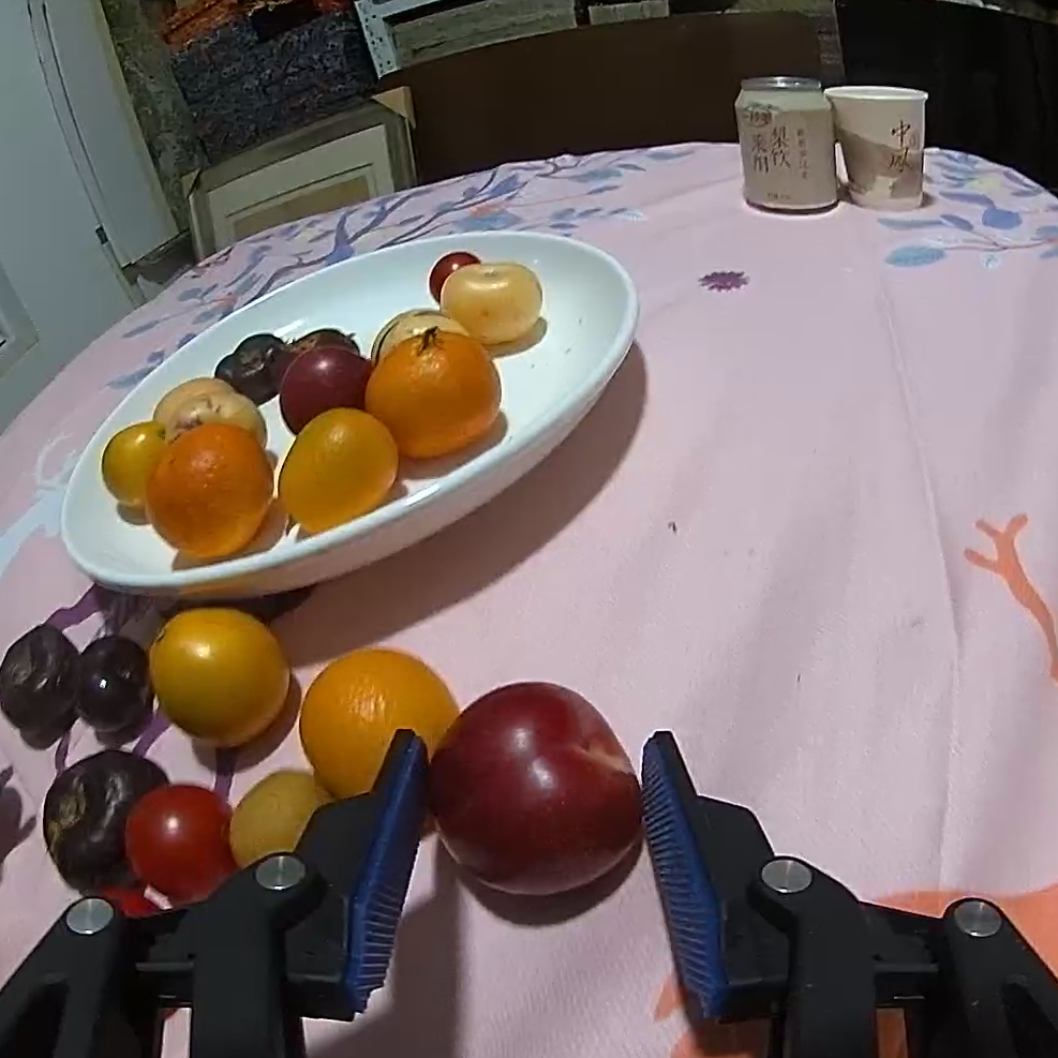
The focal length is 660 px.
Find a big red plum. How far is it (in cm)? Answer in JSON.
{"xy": [536, 785], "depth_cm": 10.7}
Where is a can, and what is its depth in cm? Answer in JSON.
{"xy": [789, 143], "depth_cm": 32.4}
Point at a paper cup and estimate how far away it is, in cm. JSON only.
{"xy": [883, 147], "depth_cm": 31.3}
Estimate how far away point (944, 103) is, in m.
0.756
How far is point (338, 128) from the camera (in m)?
1.136
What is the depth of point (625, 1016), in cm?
10.1
